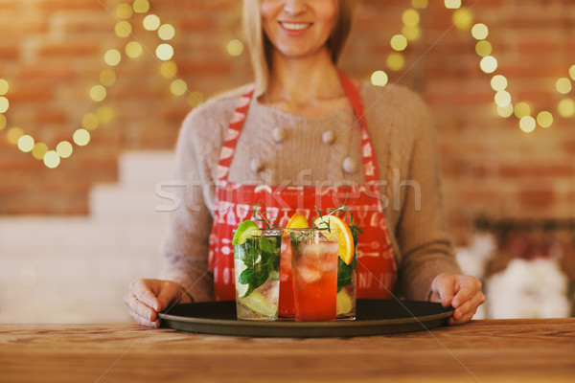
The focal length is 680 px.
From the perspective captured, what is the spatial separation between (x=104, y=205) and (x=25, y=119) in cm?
59

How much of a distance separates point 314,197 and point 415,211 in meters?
0.23

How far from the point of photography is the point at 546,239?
2.66 m

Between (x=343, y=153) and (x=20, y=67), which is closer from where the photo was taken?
(x=343, y=153)

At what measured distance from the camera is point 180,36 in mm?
2920

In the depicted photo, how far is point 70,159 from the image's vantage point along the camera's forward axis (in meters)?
2.94

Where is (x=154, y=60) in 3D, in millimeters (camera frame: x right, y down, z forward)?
(-571, -563, 2928)

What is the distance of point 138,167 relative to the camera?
9.09ft

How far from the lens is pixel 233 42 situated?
2.91 metres

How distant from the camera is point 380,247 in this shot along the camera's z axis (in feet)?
4.34

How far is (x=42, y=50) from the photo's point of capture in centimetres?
295

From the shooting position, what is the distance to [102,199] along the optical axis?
2738mm

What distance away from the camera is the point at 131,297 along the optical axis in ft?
3.35

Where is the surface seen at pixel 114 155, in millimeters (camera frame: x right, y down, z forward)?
(-746, -155, 2934)

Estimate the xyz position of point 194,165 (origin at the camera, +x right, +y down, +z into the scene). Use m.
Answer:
(-0.20, -0.06, 1.42)

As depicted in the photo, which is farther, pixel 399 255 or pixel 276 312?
pixel 399 255

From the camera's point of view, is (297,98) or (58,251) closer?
(297,98)

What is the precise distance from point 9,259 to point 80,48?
0.95 m

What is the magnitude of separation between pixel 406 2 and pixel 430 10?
104mm

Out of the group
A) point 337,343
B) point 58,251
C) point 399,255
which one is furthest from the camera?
point 58,251

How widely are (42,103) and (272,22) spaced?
1.87 meters

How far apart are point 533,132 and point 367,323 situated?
2190mm

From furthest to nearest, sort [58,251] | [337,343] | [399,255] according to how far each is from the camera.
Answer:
[58,251]
[399,255]
[337,343]
